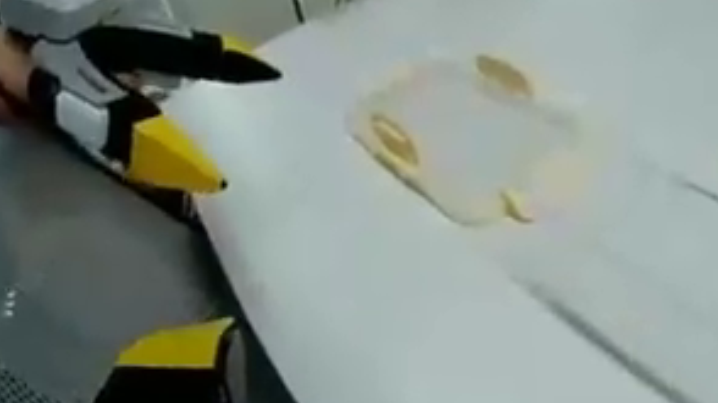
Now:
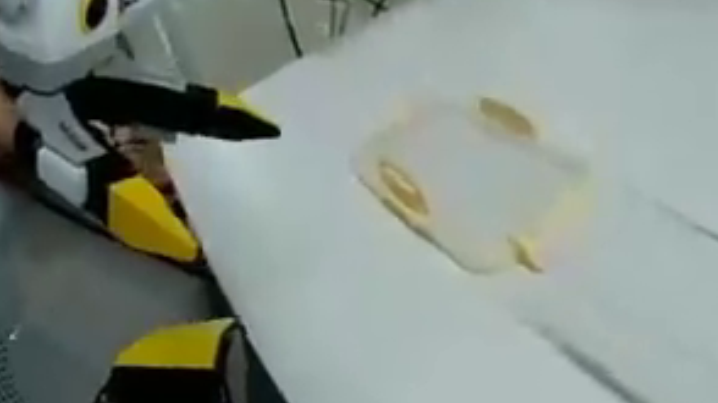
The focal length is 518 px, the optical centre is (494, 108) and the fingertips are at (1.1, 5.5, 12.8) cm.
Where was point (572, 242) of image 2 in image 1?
[564, 197]
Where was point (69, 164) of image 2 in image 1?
[90, 106]
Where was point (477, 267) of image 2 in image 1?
[466, 219]
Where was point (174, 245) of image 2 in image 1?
[194, 178]
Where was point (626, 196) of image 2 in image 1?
[623, 156]
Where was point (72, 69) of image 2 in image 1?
[85, 18]
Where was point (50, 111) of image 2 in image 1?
[66, 58]
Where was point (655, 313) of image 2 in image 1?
[647, 270]
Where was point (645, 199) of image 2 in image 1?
[642, 159]
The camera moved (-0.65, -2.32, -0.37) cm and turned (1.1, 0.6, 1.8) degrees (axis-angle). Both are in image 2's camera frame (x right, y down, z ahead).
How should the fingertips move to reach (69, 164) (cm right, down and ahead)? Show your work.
Match in image 1: (90, 106)
Lens distortion: too large to triangulate
Estimated depth ~ 18.4 cm
Right of the camera ~ -20.3 cm
Down from the camera ~ 2.7 cm
From the fingertips = (right, down, depth) - fingertips = (-20.3, 2.7, 18.4) - (1.1, 5.5, 12.8) = (-21.4, -2.8, 5.6) cm
Between the fingers? no
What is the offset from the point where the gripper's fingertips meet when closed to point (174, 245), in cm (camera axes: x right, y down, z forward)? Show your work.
Match in image 1: (194, 178)
Lens distortion: too large to triangulate
Estimated depth ~ 19.9 cm
Right of the camera ~ -14.7 cm
Down from the camera ~ 6.3 cm
From the fingertips = (right, down, depth) - fingertips = (-14.7, 6.3, 19.9) - (1.1, 5.5, 12.8) = (-15.8, 0.8, 7.1) cm
Between the fingers? no
